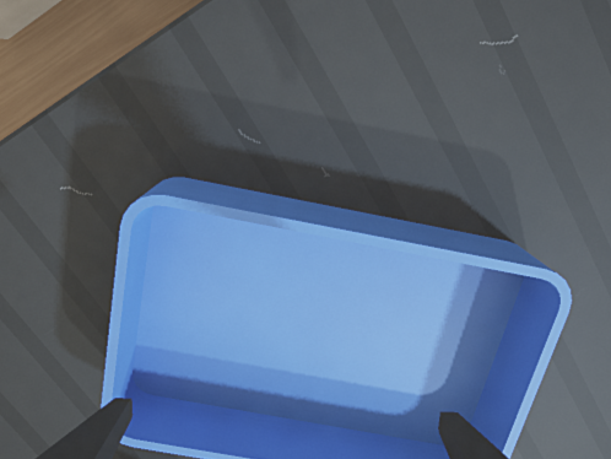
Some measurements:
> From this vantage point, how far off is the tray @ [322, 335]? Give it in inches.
about 7.6 in
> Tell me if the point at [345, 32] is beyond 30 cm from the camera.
no
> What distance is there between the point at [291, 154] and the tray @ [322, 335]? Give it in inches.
about 2.8 in
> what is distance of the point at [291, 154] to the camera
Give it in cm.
about 17.5 cm
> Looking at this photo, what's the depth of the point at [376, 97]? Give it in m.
about 0.170 m
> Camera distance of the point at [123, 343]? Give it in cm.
about 17.0 cm
